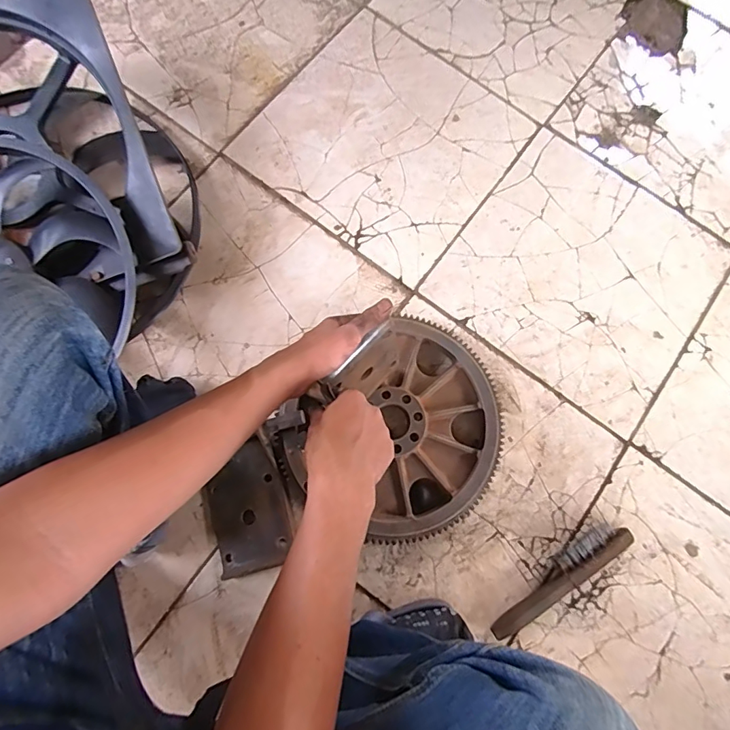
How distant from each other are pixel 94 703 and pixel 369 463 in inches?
10.19

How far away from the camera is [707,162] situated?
0.82 m

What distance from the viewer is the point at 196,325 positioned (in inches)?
28.63

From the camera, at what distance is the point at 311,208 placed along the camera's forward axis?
0.78 meters

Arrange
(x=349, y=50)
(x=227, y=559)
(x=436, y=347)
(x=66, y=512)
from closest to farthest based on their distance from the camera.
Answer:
1. (x=66, y=512)
2. (x=227, y=559)
3. (x=436, y=347)
4. (x=349, y=50)

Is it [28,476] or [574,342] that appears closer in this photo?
[28,476]

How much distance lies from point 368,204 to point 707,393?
0.62 meters

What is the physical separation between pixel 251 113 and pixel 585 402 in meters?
0.74

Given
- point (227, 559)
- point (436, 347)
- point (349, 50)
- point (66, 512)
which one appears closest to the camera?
point (66, 512)

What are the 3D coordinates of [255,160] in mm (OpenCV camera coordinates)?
(-184, -345, 794)

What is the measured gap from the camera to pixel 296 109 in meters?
0.81

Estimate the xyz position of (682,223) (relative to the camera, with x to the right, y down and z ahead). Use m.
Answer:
(0.542, -0.241, 0.803)

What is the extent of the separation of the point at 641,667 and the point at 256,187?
0.92m

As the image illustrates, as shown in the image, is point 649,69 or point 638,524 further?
point 649,69

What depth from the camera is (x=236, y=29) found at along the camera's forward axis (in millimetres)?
848

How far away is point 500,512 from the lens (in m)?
0.69

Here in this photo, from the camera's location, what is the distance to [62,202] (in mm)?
697

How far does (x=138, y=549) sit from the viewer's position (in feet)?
1.74

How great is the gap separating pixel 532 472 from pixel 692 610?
0.958ft

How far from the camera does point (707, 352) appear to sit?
751 mm

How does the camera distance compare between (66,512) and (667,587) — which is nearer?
(66,512)

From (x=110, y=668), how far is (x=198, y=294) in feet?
1.70

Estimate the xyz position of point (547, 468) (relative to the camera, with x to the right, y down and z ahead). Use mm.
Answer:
(274, 156, 706)
